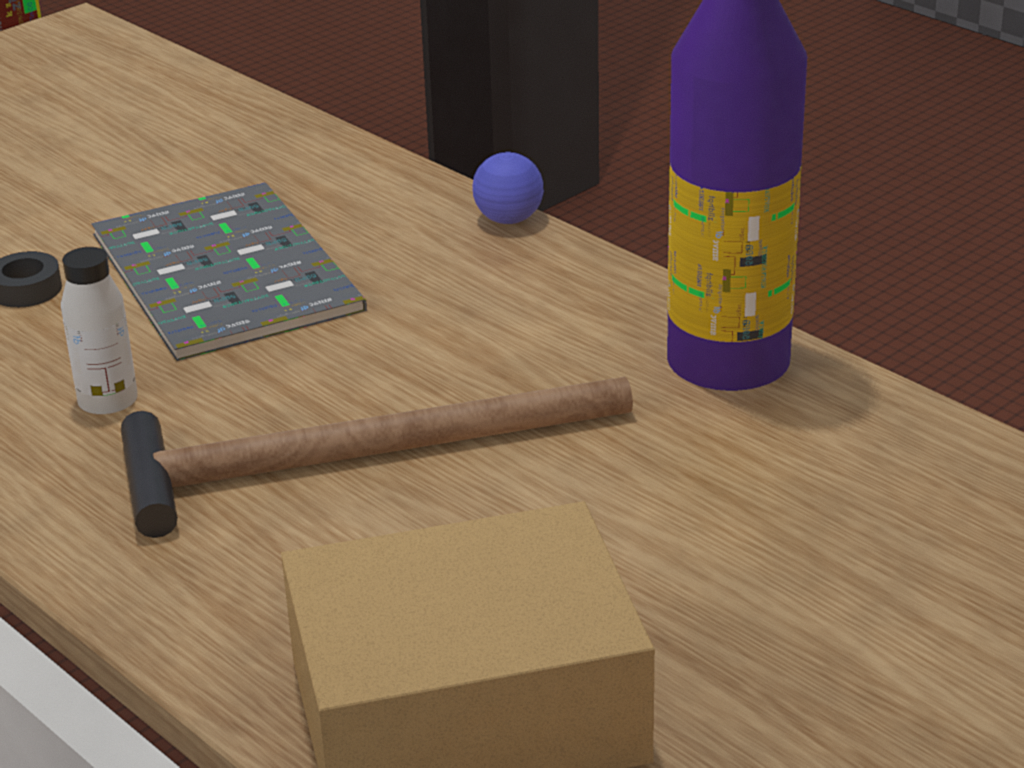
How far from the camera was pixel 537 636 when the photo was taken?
3.451ft

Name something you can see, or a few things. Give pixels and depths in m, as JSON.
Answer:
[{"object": "book", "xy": [226, 270], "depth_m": 1.537}, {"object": "box", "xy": [472, 647], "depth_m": 1.046}]

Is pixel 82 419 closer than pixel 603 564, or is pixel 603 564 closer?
pixel 603 564

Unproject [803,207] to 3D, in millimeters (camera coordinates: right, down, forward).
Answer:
(475, -288, 3260)

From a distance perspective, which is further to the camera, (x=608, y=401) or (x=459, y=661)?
(x=608, y=401)

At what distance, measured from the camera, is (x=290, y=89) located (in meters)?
3.708

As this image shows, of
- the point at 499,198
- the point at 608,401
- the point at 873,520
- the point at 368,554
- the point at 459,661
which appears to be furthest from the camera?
the point at 499,198

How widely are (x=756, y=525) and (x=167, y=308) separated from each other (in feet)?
1.615

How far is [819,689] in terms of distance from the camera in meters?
1.132

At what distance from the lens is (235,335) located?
1462mm

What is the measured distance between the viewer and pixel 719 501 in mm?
1285

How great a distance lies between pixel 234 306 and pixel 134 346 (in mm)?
80

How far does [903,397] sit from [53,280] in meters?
0.643

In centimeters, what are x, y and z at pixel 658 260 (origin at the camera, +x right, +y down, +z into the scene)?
(22.9, -19.3, 312.6)

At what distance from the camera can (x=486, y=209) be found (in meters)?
1.586

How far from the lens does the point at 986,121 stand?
11.516 feet

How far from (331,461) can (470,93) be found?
62.51 inches

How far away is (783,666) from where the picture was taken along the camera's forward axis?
114.9 centimetres
